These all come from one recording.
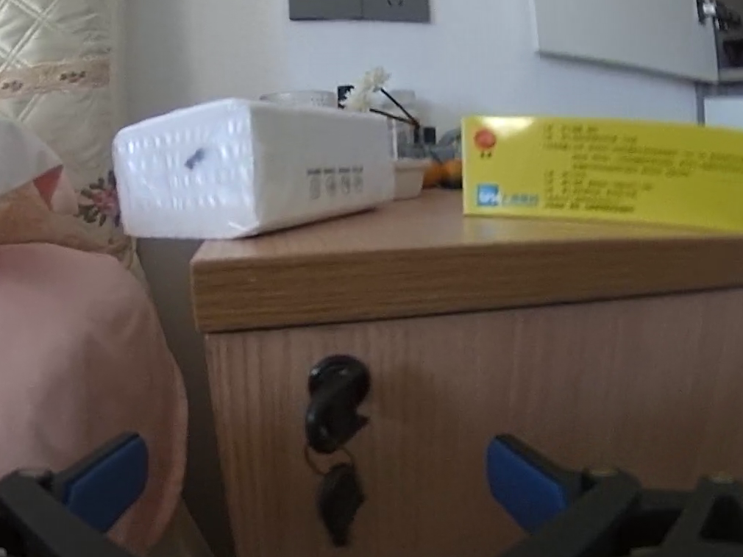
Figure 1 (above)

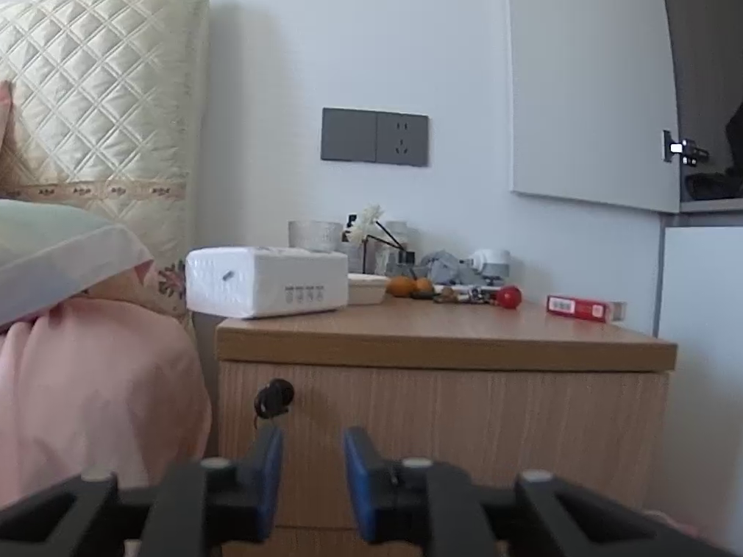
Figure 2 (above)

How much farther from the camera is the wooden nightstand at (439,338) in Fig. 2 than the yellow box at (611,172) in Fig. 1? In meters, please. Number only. 0.173
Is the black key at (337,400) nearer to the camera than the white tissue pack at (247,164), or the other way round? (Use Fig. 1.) black key
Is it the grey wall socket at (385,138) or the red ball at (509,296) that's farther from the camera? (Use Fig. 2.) grey wall socket
